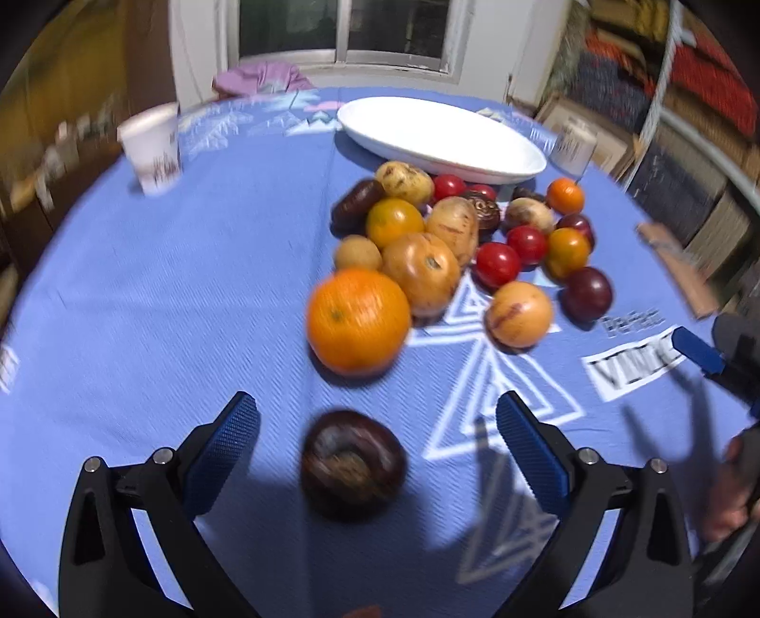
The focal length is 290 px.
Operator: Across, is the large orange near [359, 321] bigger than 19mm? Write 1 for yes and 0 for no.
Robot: 1
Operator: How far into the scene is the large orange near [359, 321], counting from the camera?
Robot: 112mm
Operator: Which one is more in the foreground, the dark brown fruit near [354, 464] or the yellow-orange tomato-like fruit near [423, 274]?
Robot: the dark brown fruit
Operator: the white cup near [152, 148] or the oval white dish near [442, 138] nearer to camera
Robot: the white cup
